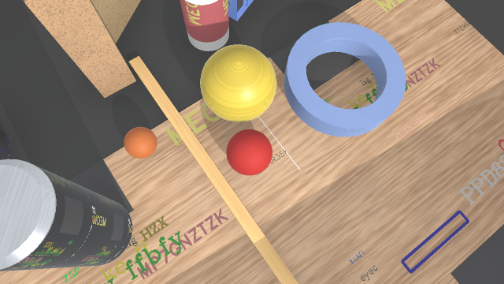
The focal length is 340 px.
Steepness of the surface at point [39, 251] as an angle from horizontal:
90 degrees
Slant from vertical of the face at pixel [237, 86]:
57 degrees
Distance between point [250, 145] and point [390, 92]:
14.2 centimetres
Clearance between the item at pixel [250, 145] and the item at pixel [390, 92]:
4.4 centimetres
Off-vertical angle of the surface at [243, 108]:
24 degrees
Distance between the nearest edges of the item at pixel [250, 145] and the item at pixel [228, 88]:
0.8 centimetres
